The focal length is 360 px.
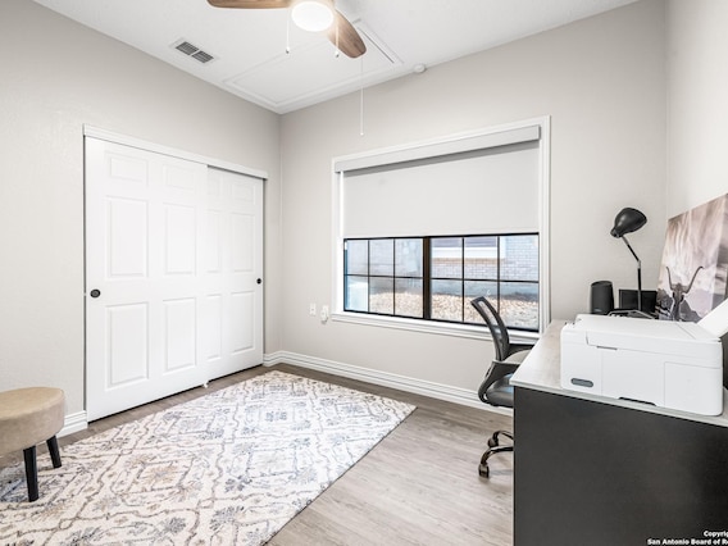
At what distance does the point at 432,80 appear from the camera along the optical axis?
124 inches

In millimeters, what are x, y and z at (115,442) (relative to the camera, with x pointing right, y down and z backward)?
(-1635, 1118, -2272)

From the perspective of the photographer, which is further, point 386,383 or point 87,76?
point 386,383

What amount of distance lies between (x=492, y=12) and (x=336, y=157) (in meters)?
1.78

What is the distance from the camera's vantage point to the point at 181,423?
8.41ft

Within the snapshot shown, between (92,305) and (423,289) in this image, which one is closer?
(92,305)

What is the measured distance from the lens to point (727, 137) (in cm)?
147

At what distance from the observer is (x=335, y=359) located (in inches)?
148

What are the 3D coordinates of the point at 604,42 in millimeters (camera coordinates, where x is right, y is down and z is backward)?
(1630, -1567, -2517)

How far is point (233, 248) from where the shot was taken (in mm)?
3649

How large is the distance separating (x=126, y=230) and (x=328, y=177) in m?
1.95

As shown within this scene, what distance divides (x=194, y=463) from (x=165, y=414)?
832 millimetres

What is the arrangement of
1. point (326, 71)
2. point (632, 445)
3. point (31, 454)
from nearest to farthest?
point (632, 445) < point (31, 454) < point (326, 71)

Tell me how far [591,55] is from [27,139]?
151 inches

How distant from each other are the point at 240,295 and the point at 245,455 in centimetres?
189

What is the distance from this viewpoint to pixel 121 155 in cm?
270

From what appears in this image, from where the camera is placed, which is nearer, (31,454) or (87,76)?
(31,454)

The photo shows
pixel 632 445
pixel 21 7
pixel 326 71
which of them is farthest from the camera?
pixel 326 71

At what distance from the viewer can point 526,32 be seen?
2.73 meters

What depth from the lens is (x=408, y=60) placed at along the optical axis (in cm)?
305

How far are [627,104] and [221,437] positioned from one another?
351 cm

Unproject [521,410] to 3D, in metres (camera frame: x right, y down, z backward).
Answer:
(0.58, 0.51, -1.36)

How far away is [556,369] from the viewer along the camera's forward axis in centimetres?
148
